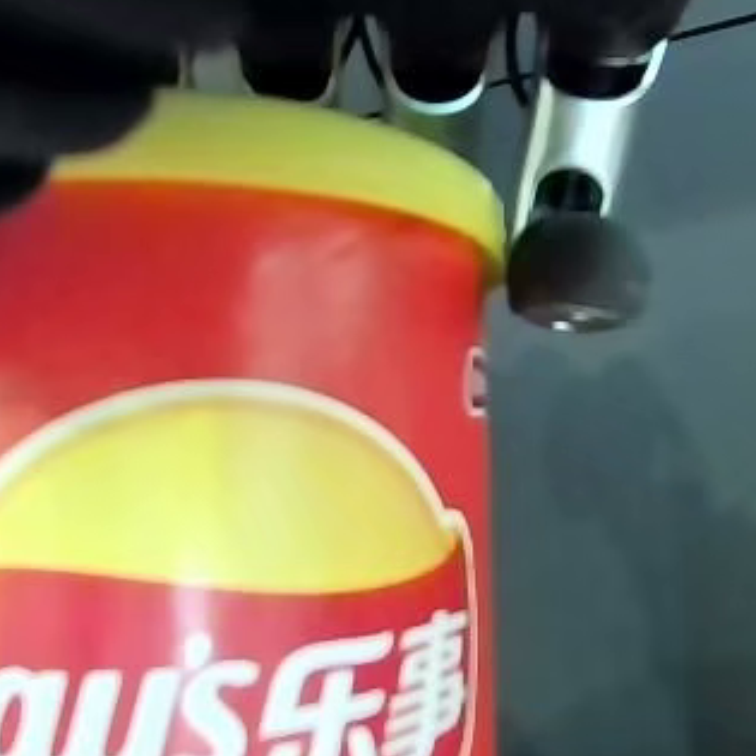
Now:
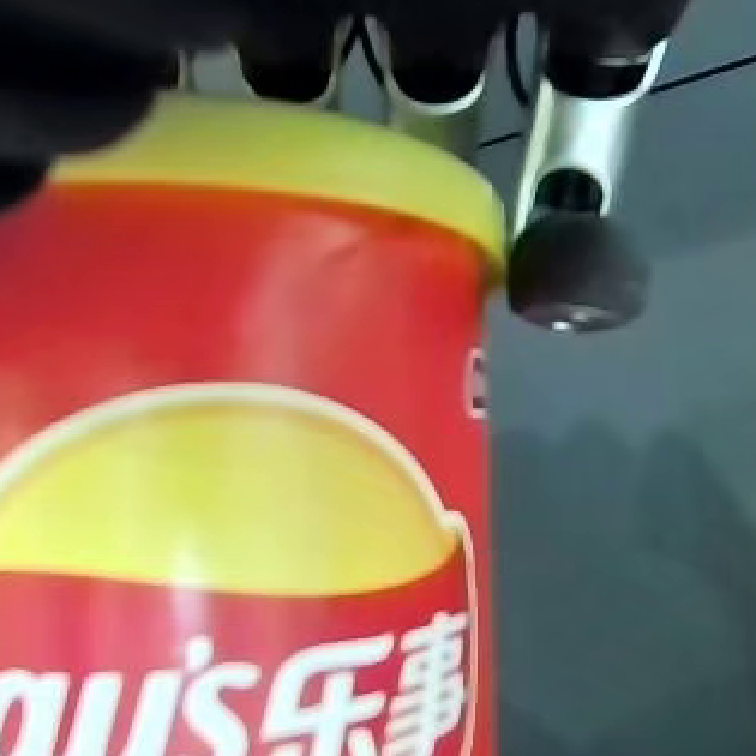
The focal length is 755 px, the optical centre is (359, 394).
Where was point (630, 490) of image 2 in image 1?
[602, 475]
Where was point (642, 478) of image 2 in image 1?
[616, 463]
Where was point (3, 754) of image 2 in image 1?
moved
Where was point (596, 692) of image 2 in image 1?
[552, 675]
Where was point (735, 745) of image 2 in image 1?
[689, 730]
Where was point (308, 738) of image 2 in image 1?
moved
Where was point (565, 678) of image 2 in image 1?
[521, 660]
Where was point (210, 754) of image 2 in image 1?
moved
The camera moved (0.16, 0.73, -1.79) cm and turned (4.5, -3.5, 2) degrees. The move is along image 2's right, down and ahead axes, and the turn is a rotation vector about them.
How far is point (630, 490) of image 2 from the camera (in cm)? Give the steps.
Match in image 1: (602, 475)
Lens distortion: small
Corrected for the turn = (602, 475) rotated by (-4.5, 3.5, -2) degrees = (661, 528)
Parallax in y = 528 - 490 = 38 px
Pixels from centre = 528 - 394 = 134 px
Depth = (focal length × move down - pixels from centre × move ahead) / parallax = (755 × 0.73 - 134 × (-1.79)) / 38 = (551.15 - (-239.86)) / 38 = 791.01 / 38 = 20.8 cm
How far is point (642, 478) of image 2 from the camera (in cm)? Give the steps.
Match in image 1: (616, 463)
Lens distortion: small
Corrected for the turn = (616, 463) rotated by (-4.5, 3.5, -2) degrees = (675, 516)
Parallax in y = 516 - 478 = 38 px
Pixels from centre = 516 - 394 = 122 px
Depth = (focal length × move down - pixels from centre × move ahead) / parallax = (755 × 0.73 - 122 × (-1.79)) / 38 = (551.15 - (-218.38)) / 38 = 769.53 / 38 = 20.3 cm
